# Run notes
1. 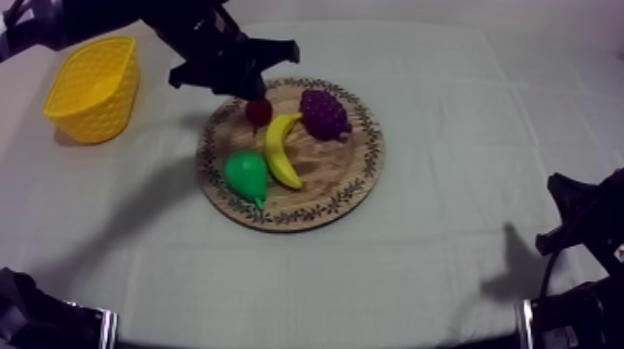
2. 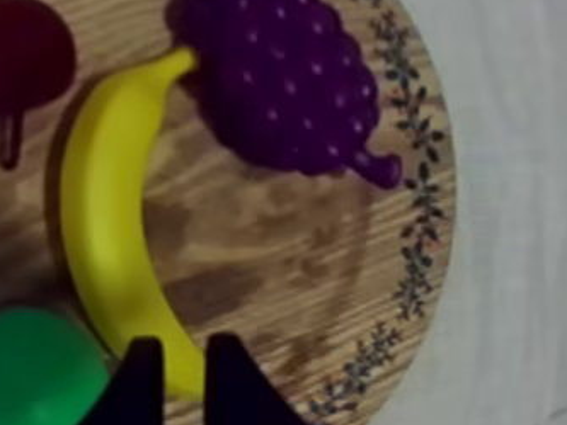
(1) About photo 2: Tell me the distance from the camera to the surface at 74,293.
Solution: 27.9 cm
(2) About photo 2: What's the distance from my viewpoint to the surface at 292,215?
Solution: 32.2 cm
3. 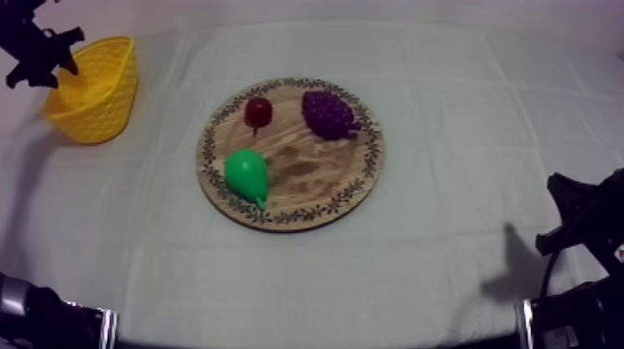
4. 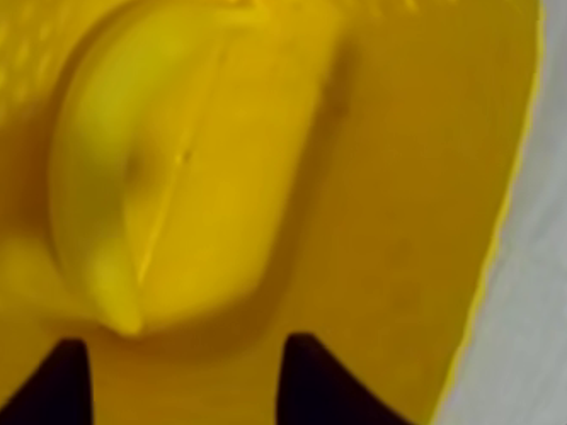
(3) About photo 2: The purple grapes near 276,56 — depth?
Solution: 26.2 cm
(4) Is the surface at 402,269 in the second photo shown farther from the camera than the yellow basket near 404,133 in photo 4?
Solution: yep
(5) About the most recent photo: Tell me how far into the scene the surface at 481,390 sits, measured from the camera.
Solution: 34.1 cm
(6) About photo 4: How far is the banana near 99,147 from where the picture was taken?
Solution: 28.1 cm
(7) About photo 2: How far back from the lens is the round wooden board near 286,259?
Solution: 32.2 cm
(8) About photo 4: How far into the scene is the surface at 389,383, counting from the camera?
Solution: 22.3 cm
